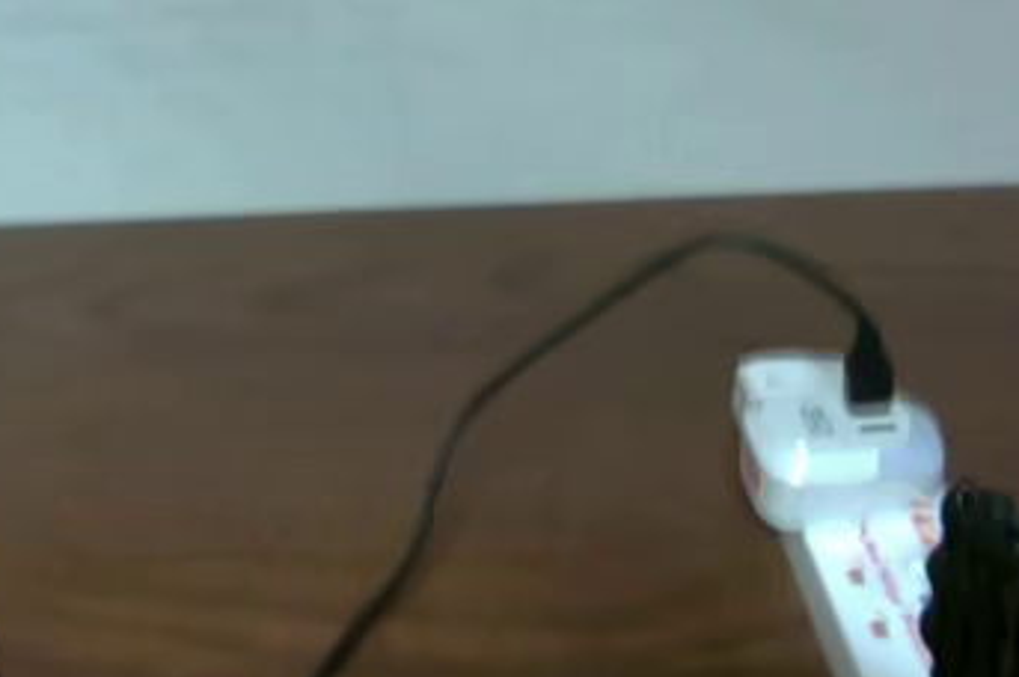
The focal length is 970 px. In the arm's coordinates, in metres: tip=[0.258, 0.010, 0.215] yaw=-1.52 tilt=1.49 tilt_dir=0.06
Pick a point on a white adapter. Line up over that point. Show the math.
White adapter: pixel (839, 461)
Going straight down, the gripper lands: below the picture
Offset right in the picture ≈ 0.140 m
Offset up in the picture ≈ 0.204 m
Picture right, in the arm's axes = (cos(yaw), sin(yaw)) = (cos(-1.52), sin(-1.52)) = (0.051, -0.999)
Picture up, in the arm's axes = (-sin(yaw), cos(yaw)) = (0.999, 0.051)
Move = offset right × picture right + offset up × picture up = 0.140 × (0.051, -0.999) + 0.204 × (0.999, 0.051) = (0.211, -0.129) m
Goal = tip + move = (0.258, 0.010) + (0.211, -0.129) = (0.469, -0.119) m
Length of the move = √(0.211² + (-0.129)²) = 0.247 m
Lined up already (within 0.02 m)? 0.247 ≥ 0.02, so no
